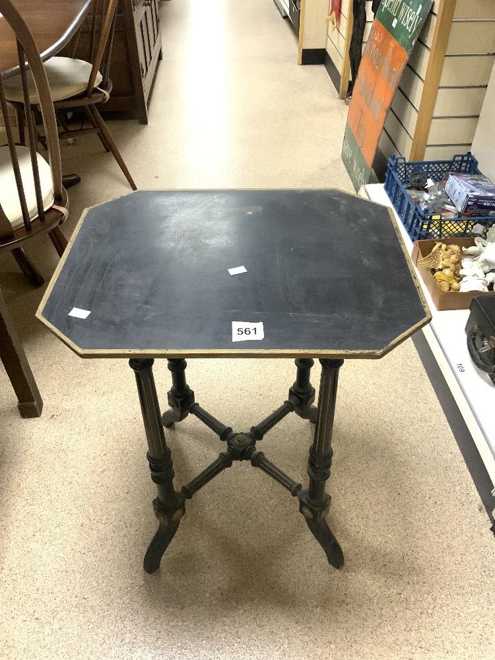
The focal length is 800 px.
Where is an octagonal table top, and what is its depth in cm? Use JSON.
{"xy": [195, 292], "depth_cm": 140.0}
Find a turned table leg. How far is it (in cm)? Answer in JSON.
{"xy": [158, 466], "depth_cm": 157.7}
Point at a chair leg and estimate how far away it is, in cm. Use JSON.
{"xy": [111, 144], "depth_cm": 275.8}
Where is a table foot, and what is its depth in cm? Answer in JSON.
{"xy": [162, 534], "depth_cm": 165.6}
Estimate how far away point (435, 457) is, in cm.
187.3
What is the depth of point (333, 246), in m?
1.50
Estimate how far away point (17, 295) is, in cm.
236.9
